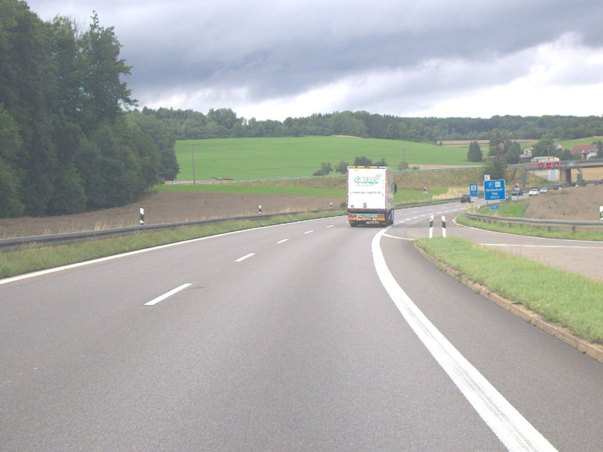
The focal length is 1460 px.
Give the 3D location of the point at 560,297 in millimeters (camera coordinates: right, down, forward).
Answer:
(3590, 980, 20163)

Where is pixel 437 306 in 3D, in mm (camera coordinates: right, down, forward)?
(2082, 1223, 22198)

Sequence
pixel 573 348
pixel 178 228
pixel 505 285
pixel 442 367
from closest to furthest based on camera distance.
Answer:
pixel 442 367 < pixel 573 348 < pixel 505 285 < pixel 178 228

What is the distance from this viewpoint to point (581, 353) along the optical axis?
49.1ft

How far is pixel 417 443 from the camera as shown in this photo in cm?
941

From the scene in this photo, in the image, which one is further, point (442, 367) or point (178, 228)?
point (178, 228)

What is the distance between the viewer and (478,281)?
27617mm

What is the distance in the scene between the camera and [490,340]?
54.7ft

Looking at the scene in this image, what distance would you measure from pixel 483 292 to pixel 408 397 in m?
14.2

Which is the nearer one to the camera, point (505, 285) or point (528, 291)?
point (528, 291)

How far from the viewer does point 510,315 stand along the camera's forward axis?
2017 centimetres

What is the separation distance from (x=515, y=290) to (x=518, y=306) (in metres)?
1.17

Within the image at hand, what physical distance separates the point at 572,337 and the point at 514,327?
2.09 meters

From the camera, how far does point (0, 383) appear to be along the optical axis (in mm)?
12458

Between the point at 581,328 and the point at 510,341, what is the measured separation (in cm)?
81

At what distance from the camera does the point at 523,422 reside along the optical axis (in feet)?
34.2

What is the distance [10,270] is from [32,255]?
9.53 feet

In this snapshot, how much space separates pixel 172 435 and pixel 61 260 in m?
26.2

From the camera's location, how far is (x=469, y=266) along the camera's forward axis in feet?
105

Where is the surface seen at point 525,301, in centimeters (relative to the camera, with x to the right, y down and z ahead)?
(330, 110, 2144)

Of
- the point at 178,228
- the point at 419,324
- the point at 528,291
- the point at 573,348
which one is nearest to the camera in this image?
the point at 573,348

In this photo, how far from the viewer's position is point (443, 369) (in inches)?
541
